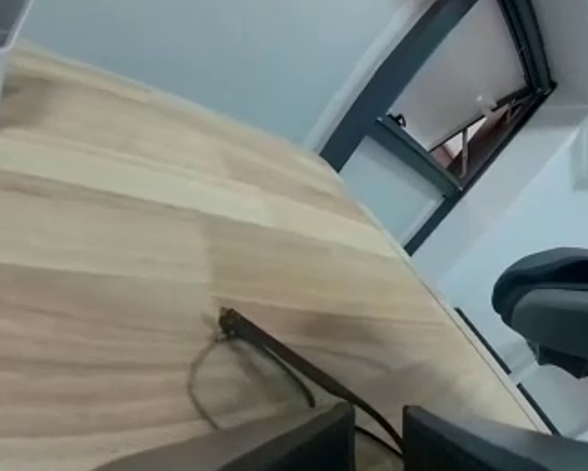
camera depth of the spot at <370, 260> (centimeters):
31.8
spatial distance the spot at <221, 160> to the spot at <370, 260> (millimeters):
212
